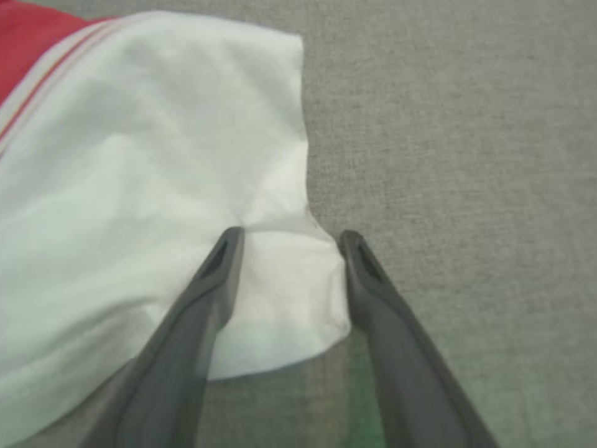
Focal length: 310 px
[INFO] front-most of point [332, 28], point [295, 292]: Point [295, 292].
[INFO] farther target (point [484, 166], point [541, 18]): Point [541, 18].
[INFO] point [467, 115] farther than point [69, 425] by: 3.1 cm.
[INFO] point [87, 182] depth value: 8.8 cm.
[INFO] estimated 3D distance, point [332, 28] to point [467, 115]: 6.6 cm.
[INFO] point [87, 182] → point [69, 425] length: 6.9 cm.
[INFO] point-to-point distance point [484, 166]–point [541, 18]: 9.3 cm.
